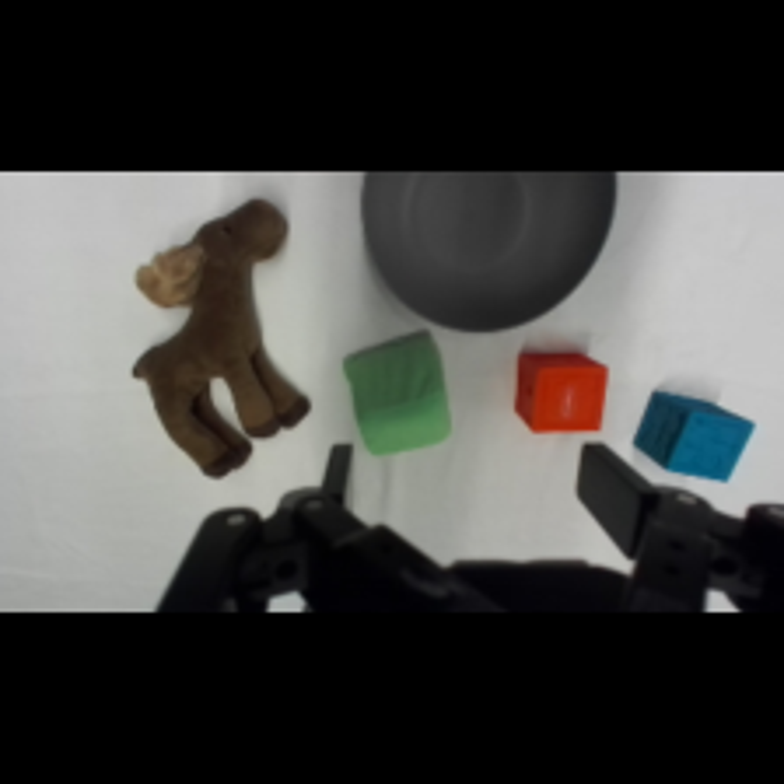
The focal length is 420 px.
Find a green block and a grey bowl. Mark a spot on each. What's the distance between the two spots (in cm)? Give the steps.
Green block: at (400, 393), depth ≈ 35.0 cm
Grey bowl: at (491, 246), depth ≈ 34.6 cm
Offset in the image plane ≈ 14.2 cm
Depth offset = 35.0 − 34.6 = 0.4 cm
Total distance = √(offset in the image plane² + depth offset²) = √(14.2² + 0.4²) = 14.2 cm
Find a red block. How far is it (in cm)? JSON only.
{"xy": [561, 390], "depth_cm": 33.6}
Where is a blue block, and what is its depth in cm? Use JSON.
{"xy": [694, 435], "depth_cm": 34.6}
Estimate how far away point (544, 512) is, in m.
0.428
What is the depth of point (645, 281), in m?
0.363
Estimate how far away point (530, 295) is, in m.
0.323
